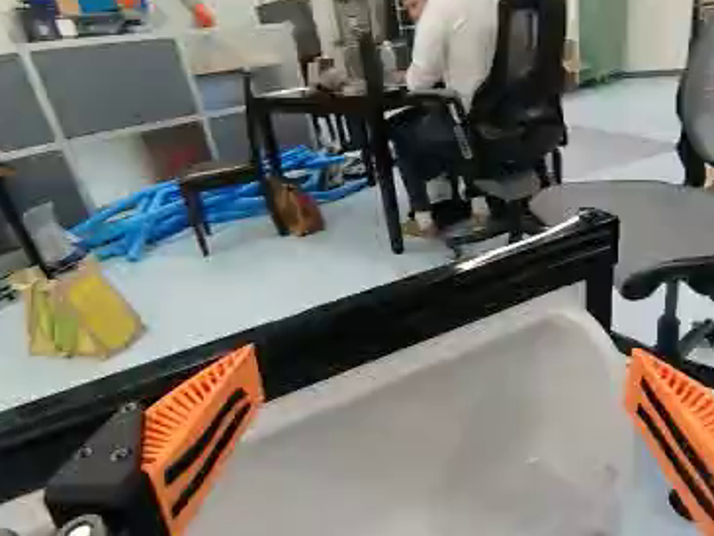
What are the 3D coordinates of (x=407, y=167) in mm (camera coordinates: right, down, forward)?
(250, -487, 2240)

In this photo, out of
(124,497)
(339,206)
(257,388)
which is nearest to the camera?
(124,497)

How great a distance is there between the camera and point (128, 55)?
322.9 centimetres

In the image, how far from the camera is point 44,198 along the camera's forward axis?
3141 mm

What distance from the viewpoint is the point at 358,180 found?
11.563 feet

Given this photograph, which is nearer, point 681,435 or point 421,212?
point 681,435

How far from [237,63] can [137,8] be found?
0.712m

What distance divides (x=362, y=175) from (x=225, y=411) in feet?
11.678

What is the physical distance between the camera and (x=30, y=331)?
2.086 meters

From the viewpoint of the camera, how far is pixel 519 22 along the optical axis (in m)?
1.494

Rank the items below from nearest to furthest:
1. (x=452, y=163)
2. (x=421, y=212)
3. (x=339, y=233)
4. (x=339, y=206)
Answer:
(x=452, y=163), (x=421, y=212), (x=339, y=233), (x=339, y=206)

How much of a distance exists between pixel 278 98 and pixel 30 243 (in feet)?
4.874

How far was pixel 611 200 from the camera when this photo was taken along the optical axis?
0.989m

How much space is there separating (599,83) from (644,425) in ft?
25.059

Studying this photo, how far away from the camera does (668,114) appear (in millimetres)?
4009

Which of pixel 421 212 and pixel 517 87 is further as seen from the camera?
pixel 421 212

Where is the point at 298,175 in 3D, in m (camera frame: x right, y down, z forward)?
(-0.398, -0.663, 3.439)

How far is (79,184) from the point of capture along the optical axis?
3241mm

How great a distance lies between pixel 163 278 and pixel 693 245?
2.481 meters

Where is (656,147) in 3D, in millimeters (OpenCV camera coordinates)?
(2259, -916, 3186)

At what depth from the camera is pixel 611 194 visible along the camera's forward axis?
1.024m

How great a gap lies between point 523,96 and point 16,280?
2.103 metres

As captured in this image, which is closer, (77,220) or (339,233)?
(339,233)
